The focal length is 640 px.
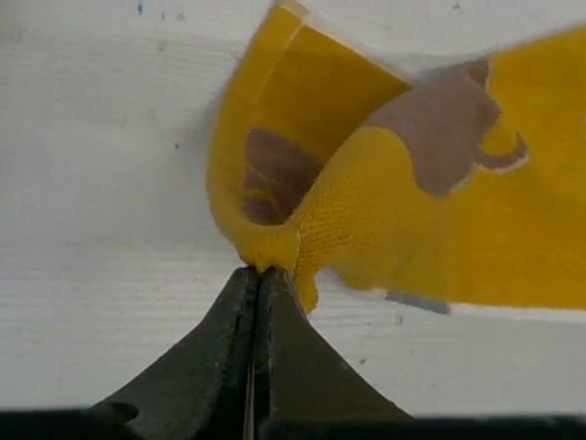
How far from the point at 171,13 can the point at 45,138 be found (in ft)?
0.257

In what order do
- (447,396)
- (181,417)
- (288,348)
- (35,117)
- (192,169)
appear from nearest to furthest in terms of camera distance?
1. (181,417)
2. (288,348)
3. (35,117)
4. (192,169)
5. (447,396)

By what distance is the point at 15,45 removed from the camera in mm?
267

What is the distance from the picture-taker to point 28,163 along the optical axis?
276mm

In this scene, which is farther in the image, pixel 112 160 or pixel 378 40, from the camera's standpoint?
pixel 378 40

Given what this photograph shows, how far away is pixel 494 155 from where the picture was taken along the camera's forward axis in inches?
12.63

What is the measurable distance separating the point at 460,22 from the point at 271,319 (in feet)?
0.846

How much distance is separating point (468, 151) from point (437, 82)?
0.038 m

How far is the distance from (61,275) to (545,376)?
268 mm

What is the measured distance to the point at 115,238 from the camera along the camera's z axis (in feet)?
0.955

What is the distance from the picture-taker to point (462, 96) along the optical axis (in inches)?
12.26

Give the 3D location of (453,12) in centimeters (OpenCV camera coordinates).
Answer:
(8.2, -10.6, 31.9)

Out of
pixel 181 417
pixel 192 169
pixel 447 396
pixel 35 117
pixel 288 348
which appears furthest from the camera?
pixel 447 396

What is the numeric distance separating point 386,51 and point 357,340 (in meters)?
0.147

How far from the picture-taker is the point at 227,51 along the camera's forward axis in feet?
0.957

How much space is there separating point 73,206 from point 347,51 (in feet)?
0.482

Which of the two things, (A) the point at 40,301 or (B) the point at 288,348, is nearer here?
(B) the point at 288,348

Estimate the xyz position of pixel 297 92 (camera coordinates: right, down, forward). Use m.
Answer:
(0.002, -0.061, 0.301)

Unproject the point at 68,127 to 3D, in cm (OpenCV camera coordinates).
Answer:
(-9.8, -4.1, 27.8)

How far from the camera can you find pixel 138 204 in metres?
0.291

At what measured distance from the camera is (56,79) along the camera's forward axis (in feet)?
0.897

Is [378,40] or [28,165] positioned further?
[378,40]

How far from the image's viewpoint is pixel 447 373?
0.350m
